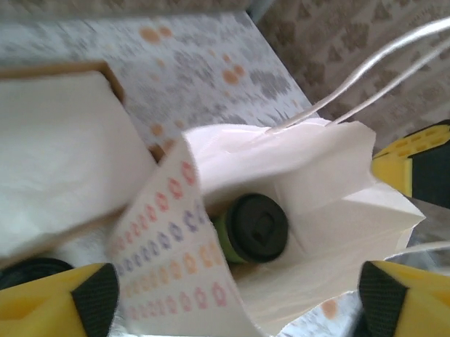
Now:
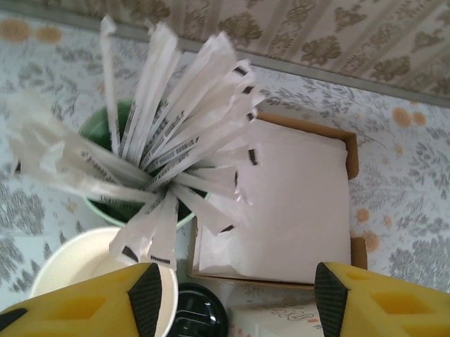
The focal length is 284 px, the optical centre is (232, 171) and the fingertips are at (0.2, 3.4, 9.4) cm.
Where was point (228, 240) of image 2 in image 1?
[25, 212]
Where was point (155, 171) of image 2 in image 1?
out of view
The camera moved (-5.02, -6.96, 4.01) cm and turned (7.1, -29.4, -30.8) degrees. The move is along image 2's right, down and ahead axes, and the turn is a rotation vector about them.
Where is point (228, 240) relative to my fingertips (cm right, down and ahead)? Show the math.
In image 1: (25, 212)
Lens distortion: small
With the camera's turn undone = (25, 212) rotated by (-7.1, 29.4, 30.8) degrees = (191, 179)
Shift in y = 179 - 240 = -61 px
Pixels from centre = 179 - 171 = 8 px
Depth = (focal length * move down - pixels from centre * move ahead) / shift = (284 * (-6.96) - 8 * 4.01) / (-61) = (-1976.64 - 32.08) / (-61) = -2008.72 / (-61) = 32.9 cm
Right of the camera = (x - centre x) * depth / focal length = (228 - 232) * 32.9 / 284 = -0.5 cm
Down from the camera = (y - centre y) * depth / focal length = (240 - 171) * 32.9 / 284 = 8.0 cm
Offset = (right, down, depth) - fingertips = (-0.5, 8.0, 32.9) - (0.2, 3.4, 9.4) = (-0.7, 4.6, 23.5) cm
Between the fingers? no
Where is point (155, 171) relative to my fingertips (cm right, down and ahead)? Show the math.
In image 1: out of view, so can't triangulate
Estimated depth: about 26.6 cm
Right of the camera = (x - centre x) * depth / focal length = (155 - 232) * 26.6 / 284 = -7.2 cm
Down from the camera = (y - centre y) * depth / focal length = (171 - 171) * 26.6 / 284 = 0.0 cm
Offset = (right, down, depth) - fingertips = (-7.2, 0.0, 26.6) - (0.2, 3.4, 9.4) = (-7.4, -3.4, 17.2) cm
Between the fingers? no
